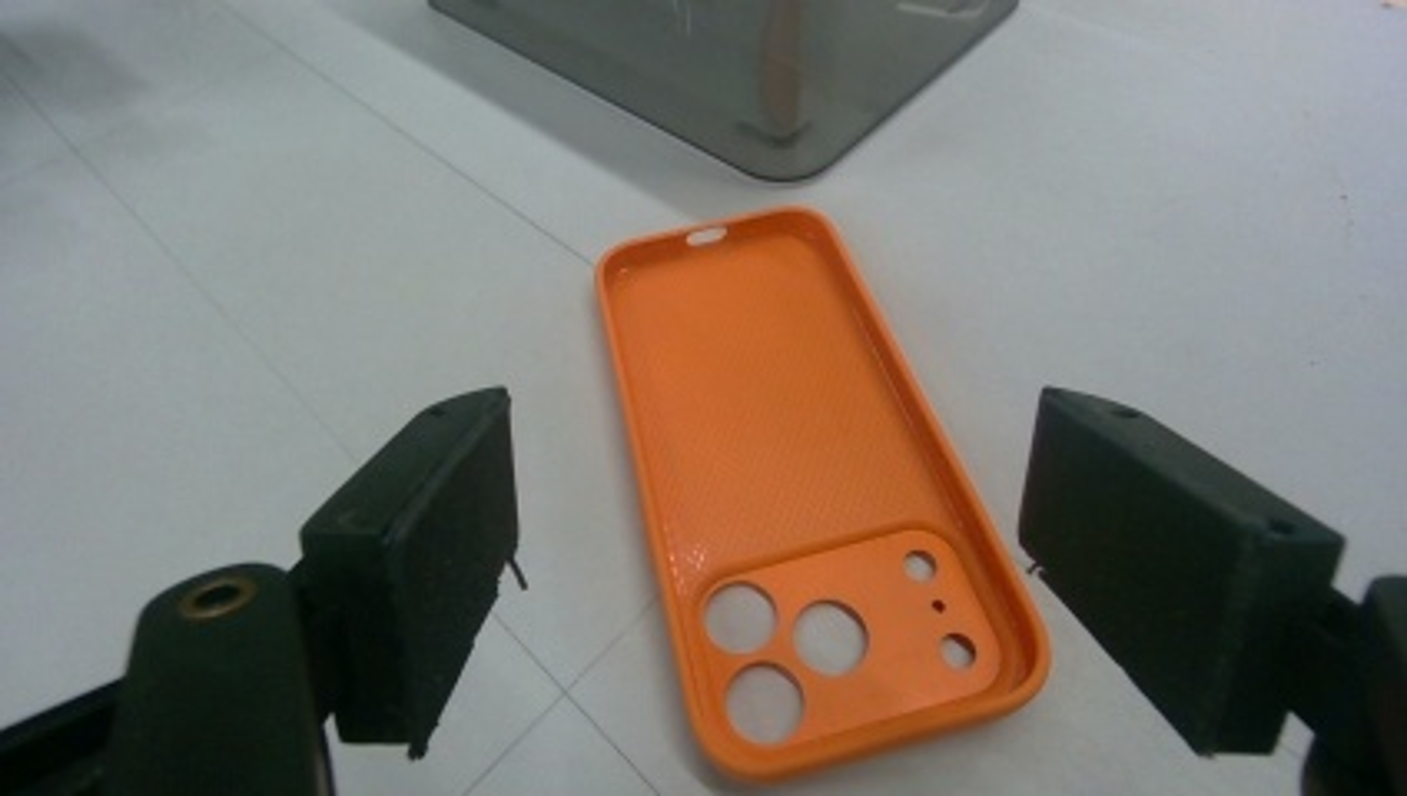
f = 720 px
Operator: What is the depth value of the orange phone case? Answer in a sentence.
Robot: I'd estimate 18.6 cm.
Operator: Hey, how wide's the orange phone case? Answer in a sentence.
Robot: That'd be about 7.6 cm.
